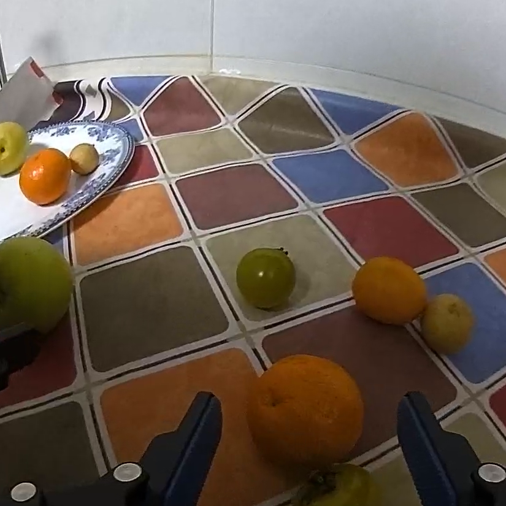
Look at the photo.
**Question:** If the image centre were the origin and the x-axis pointed left, would the yellowish fruit at [448, 322]'s x value be negative or positive?
**Answer:** negative

**Question:** If the gripper were directly over the green fruit at [265, 277] but should be over the yellowish fruit at [448, 322], which way should it shift to correct the error, left or right?
**Answer:** right

